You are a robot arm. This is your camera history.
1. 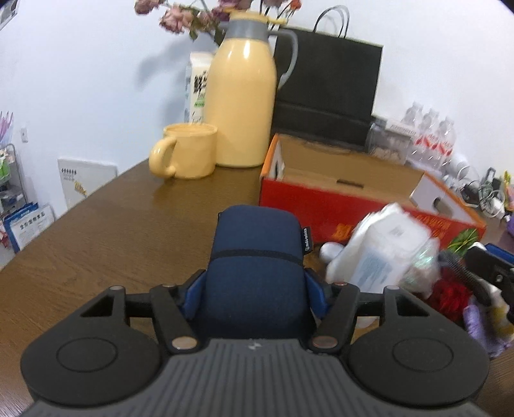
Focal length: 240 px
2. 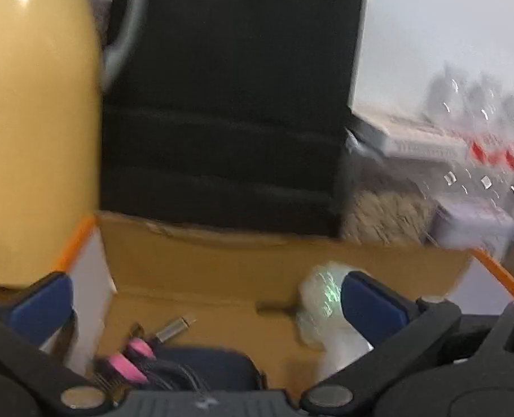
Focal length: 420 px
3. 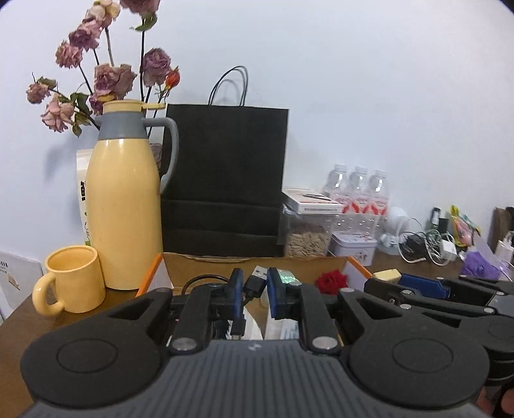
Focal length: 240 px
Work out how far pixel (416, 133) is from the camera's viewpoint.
Around 58.6 centimetres.

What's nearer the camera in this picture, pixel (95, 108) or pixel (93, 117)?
Pixel (95, 108).

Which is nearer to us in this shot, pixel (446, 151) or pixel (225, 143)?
Pixel (225, 143).

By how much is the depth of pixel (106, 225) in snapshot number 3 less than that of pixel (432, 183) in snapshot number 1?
5.1 centimetres.

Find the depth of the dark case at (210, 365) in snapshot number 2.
Around 23.5 centimetres.

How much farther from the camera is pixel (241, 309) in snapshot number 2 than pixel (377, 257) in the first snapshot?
19.2 centimetres.

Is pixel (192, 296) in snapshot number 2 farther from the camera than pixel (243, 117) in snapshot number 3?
No.

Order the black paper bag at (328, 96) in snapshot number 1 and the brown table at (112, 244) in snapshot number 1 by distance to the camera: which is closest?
The brown table.

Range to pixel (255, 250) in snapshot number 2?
Around 31.5 centimetres.

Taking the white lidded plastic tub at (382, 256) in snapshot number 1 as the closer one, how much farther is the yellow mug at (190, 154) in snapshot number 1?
Around 22.7 centimetres.

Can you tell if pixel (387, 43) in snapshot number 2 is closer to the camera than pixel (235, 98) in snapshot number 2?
No.

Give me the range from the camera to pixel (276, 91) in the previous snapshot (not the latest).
Around 40.3 centimetres.

